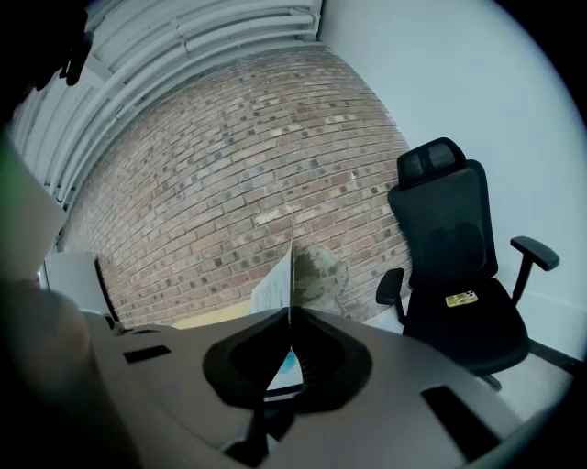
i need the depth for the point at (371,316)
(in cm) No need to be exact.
69 centimetres
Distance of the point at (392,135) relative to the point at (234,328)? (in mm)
1143 millimetres
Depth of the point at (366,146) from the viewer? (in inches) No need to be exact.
25 inches
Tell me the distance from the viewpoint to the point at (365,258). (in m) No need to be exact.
0.67 metres
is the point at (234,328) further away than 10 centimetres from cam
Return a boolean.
False
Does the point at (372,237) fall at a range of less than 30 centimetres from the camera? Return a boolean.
False
